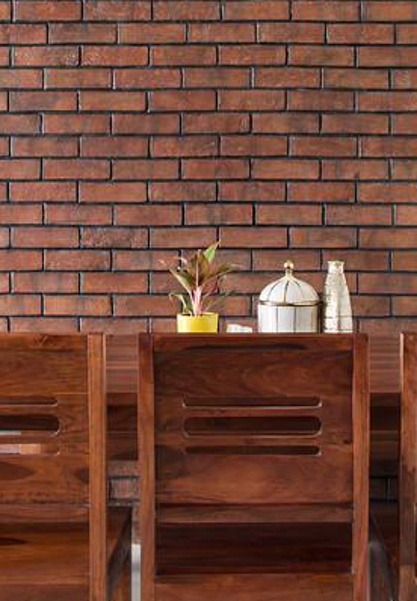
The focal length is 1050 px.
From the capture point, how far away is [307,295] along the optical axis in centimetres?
277

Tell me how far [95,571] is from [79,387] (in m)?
0.36

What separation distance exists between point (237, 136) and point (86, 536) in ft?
5.42

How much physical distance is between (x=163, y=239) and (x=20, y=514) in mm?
1669

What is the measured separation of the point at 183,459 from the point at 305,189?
170 centimetres

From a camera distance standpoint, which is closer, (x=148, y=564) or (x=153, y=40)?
(x=148, y=564)

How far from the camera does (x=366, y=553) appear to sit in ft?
6.75

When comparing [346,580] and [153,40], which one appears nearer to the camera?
[346,580]

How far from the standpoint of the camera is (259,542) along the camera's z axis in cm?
224

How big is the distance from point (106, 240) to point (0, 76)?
663mm

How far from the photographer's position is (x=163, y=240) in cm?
355

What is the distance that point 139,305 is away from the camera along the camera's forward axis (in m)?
3.57

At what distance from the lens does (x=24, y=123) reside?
351 cm

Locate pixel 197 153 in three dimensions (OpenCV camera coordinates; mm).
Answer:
(-38, -498, 3510)

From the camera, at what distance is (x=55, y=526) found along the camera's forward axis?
233 centimetres

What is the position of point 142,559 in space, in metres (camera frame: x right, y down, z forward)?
(-0.12, 0.48, 2.05)

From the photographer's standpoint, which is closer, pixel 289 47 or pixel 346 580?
pixel 346 580

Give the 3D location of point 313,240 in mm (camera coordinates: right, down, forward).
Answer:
(353, -204, 3545)

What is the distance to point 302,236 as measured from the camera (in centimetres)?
354

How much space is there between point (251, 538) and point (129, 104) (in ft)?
5.64

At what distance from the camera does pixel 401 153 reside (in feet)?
11.5
